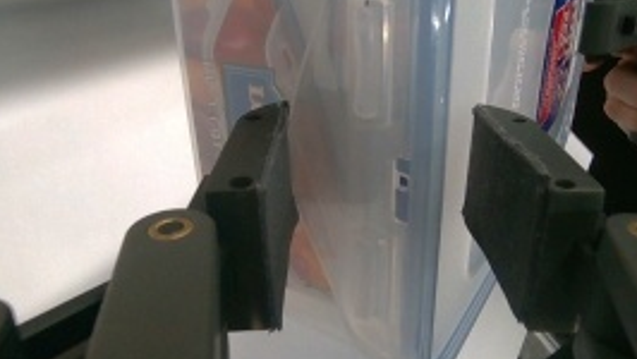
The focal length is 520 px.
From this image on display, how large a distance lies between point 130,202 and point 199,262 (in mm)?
163

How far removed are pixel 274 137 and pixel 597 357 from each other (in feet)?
0.215

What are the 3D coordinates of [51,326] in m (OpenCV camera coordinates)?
(-0.037, 0.020, 0.074)

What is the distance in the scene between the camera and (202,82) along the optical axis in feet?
0.542

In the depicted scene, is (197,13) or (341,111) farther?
(197,13)

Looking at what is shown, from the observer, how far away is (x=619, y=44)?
0.234 metres

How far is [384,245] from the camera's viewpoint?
0.134 metres

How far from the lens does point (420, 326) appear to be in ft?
0.469

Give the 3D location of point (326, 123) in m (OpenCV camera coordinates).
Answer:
(0.002, -0.014, 0.132)

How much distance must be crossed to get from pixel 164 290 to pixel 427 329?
98mm

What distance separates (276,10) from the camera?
5.20 inches

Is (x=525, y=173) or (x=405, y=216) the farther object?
(x=405, y=216)

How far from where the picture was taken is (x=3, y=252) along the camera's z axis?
0.185 m

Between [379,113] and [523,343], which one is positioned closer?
[379,113]

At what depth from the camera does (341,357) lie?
9.44 inches

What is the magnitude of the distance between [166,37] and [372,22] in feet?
0.672

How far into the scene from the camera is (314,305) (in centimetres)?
17.1

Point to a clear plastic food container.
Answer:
(379, 53)
